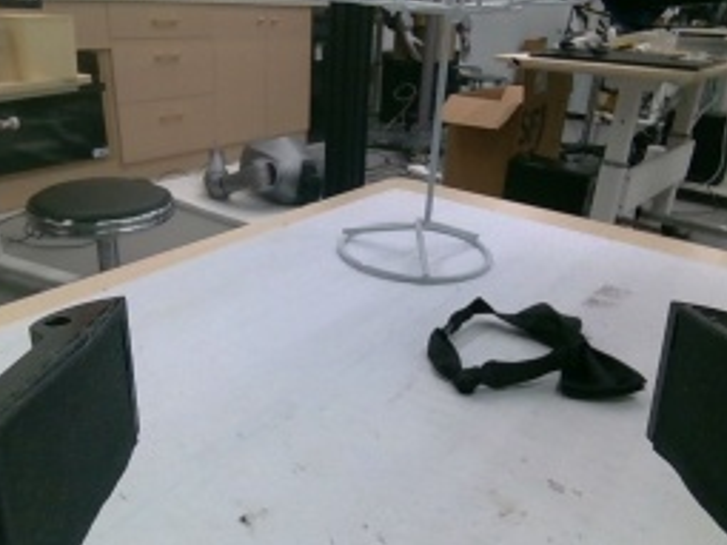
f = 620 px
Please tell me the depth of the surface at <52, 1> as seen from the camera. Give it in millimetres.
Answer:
Close to 2400 millimetres.
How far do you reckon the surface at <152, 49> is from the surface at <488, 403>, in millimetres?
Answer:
My estimate is 2893 millimetres.
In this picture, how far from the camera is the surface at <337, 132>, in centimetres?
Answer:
161.7 centimetres or so.
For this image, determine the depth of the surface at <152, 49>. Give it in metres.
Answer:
The surface at <152, 49> sits about 2.822 metres away.
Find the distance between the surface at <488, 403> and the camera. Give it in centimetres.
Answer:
35.1 centimetres from the camera.
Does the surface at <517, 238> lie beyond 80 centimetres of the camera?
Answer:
No.
